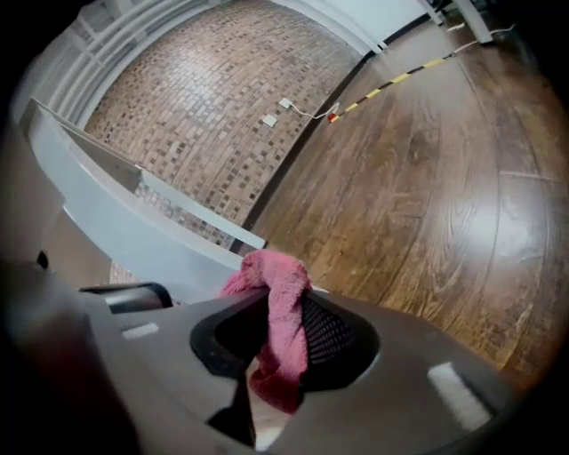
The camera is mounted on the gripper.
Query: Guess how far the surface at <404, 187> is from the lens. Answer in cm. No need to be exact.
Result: It's 18 cm away.
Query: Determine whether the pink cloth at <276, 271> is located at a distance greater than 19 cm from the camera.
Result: no
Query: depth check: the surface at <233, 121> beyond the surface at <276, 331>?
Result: yes
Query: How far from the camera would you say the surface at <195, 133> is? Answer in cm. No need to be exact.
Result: I'd say 85 cm.
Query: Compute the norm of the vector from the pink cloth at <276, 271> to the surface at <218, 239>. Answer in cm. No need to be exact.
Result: Looks like 115 cm.
